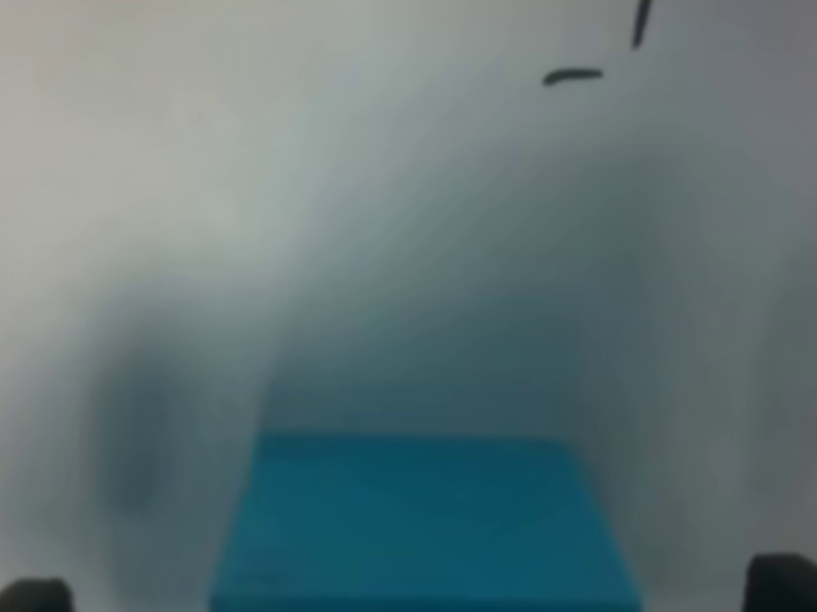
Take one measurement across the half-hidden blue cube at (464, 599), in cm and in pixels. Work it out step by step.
Physical size ~ 4.0 cm
Endpoints: (212, 599), (638, 599)
Size in pixels = 638 - 212 = 426 px
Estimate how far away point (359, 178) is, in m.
0.13
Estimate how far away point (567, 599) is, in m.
0.10
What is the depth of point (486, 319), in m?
0.13
